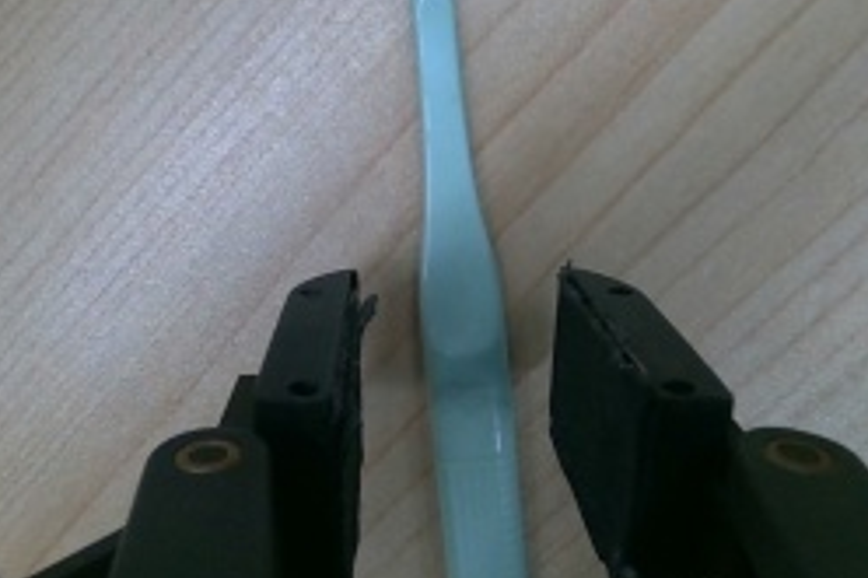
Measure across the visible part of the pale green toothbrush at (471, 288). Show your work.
Actual span ≈ 1.2 cm
Edges: (422, 293), (502, 286)
Apparent span = √((502 - 422)² + (293 - 286)²) = 80 px
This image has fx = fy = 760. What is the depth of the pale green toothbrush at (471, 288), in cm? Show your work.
Distance from the camera = focal length × actual span / apparent span = 760 × 1.2 / 80 = 11.4 cm
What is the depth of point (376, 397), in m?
0.120
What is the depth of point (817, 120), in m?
0.108
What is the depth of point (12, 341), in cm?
12.2
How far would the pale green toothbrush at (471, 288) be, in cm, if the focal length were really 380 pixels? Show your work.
Distance from the camera = focal length × actual span / apparent span = 380 × 1.2 / 80 = 5.7 cm
